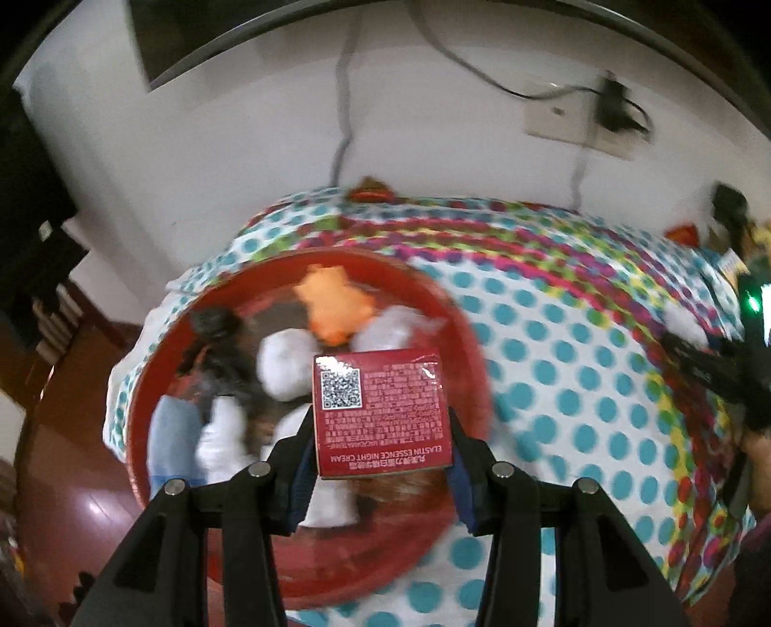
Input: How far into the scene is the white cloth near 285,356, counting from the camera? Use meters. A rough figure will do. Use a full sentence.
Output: The camera sees the white cloth near 285,356 at a depth of 0.21 meters.
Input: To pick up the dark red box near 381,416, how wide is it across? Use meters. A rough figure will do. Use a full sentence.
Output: A grasp on the dark red box near 381,416 requires a jaw opening of about 0.04 meters.
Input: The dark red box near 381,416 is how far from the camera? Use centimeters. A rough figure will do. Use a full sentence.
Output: The dark red box near 381,416 sits 9 centimeters from the camera.
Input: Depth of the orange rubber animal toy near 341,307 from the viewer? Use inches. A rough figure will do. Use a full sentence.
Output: In this image, the depth of the orange rubber animal toy near 341,307 is roughly 10 inches.
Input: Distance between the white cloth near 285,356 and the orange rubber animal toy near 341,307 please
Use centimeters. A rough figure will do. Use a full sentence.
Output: Measured point to point, the white cloth near 285,356 and the orange rubber animal toy near 341,307 are 6 centimeters apart.
